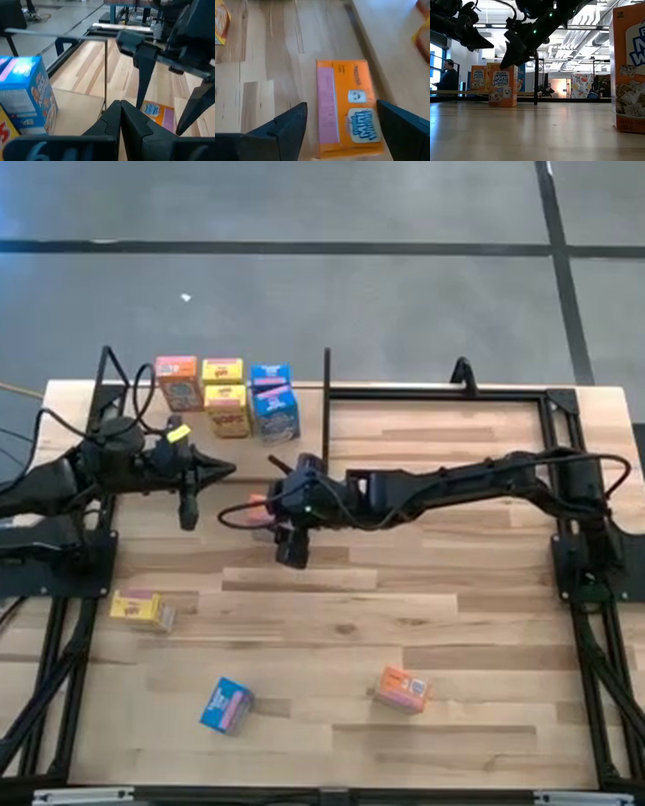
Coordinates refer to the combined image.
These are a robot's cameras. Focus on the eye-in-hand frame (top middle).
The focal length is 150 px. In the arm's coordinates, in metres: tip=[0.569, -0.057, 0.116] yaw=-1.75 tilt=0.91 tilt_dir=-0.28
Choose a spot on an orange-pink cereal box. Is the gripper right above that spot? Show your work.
Orange-pink cereal box: at (348, 107)
Going straight down, the gripper lands at: (342, 104)
Error right in the picture ≈ 0.002 m
Error up in the picture ≈ -0.005 m
Picture right, in the arm's axes = (cos(yaw), sin(yaw)) = (cos(-1.75), sin(-1.75)) = (-0.178, -0.984)
Picture up, in the arm's axes = (-sin(yaw), cos(yaw)) = (0.984, -0.178)
Move = error right × picture right + error up × picture up = 0.002 × (-0.178, -0.984) + (-0.005) × (0.984, -0.178) = (-0.005, -0.001) m
Goal = tip + move = (0.569, -0.057) + (-0.005, -0.001) = (0.564, -0.058) m
Distance to move = √((-0.005)² + (-0.001)²) = 0.005 m
Lined up (within 0.02 m)? 0.005 < 0.02, so yes
